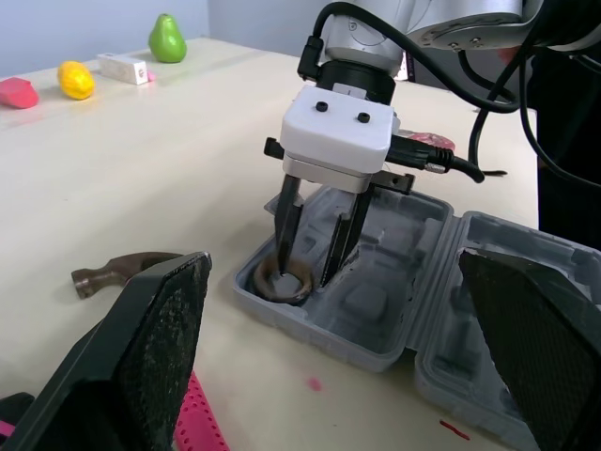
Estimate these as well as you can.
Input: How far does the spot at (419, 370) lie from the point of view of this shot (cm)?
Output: 20.0 cm
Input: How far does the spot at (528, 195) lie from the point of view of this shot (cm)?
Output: 41.0 cm
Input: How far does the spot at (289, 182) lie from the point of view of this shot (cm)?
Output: 22.0 cm
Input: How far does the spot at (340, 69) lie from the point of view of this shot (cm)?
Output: 20.8 cm
